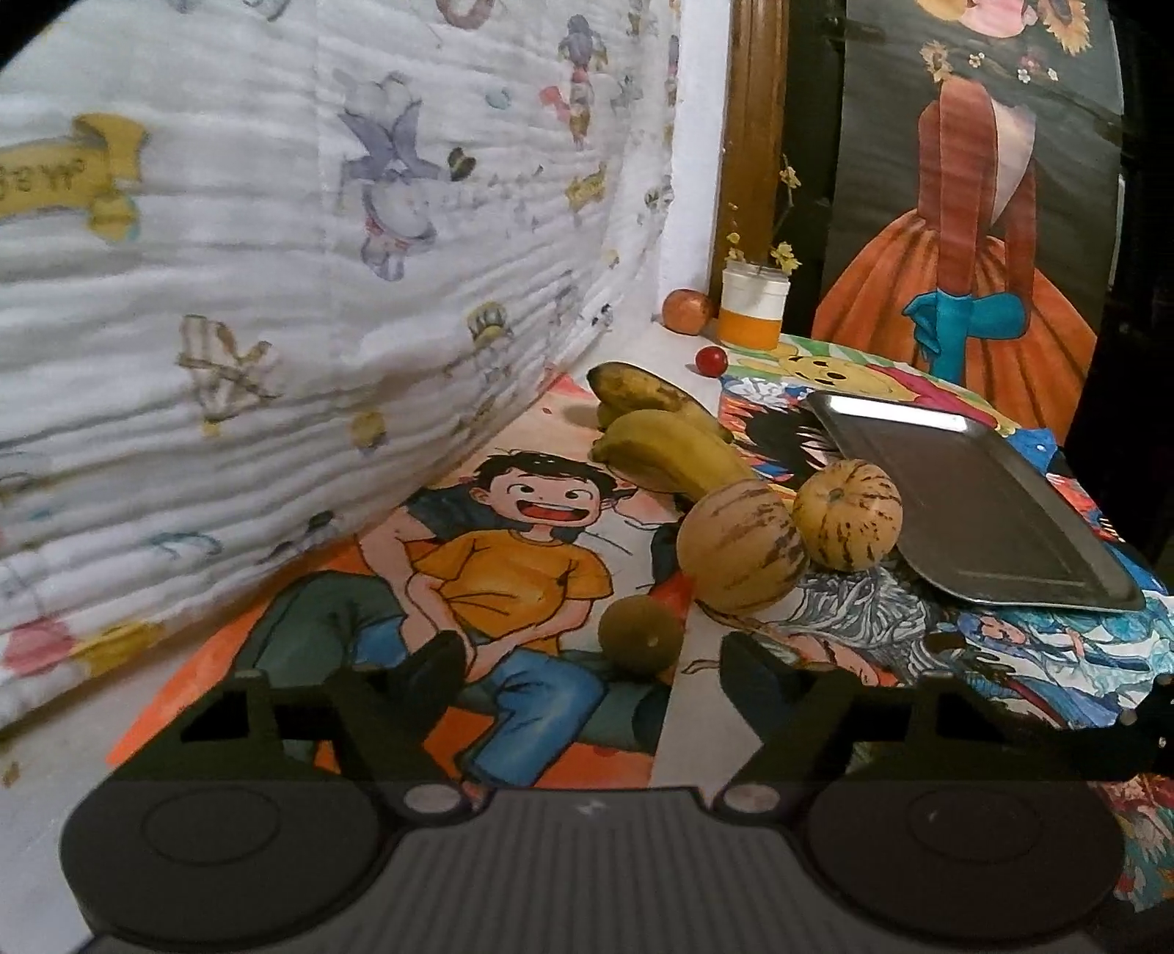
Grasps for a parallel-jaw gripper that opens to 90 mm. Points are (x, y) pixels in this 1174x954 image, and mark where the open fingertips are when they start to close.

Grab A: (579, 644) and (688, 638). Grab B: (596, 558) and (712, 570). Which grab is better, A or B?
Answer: A

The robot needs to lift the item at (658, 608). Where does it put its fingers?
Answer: [[566, 641], [709, 660]]

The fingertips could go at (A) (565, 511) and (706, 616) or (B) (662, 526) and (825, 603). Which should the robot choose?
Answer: B

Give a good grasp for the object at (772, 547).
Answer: [[659, 520], [822, 619]]

